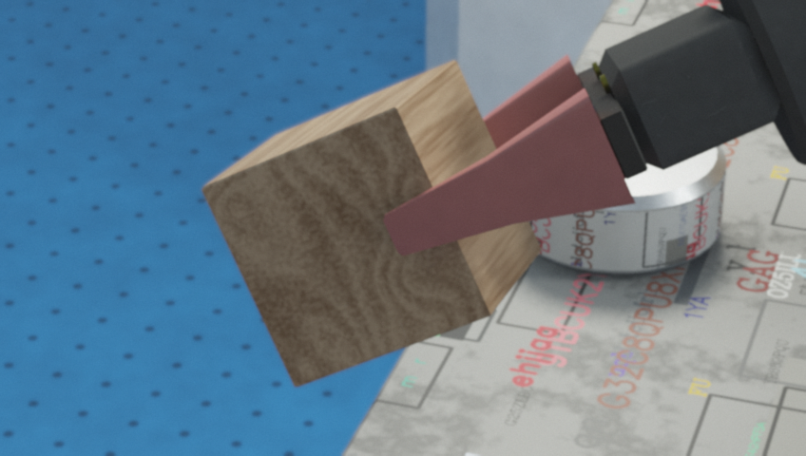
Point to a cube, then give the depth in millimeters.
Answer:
[339,235], 550 millimeters

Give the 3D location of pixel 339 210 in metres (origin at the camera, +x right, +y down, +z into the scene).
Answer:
(-0.016, -0.004, 0.548)

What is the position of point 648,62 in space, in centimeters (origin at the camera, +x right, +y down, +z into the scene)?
(6.0, -4.0, 53.8)

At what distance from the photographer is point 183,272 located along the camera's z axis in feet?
8.51

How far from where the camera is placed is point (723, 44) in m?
0.54

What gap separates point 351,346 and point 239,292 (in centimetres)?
200.7

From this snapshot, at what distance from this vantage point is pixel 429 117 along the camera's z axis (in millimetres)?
554

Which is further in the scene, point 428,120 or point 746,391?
point 746,391

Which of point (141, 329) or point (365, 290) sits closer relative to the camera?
point (365, 290)

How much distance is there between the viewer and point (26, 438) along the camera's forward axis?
90.69 inches

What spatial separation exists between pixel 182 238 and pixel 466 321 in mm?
2133

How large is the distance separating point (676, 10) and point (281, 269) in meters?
0.53

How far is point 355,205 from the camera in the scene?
54.6 cm

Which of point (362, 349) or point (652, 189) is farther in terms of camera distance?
point (652, 189)

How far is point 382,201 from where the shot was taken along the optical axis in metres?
0.54

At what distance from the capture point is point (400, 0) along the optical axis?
3267 millimetres

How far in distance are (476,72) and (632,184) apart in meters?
1.36

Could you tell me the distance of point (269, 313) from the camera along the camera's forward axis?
0.56 meters
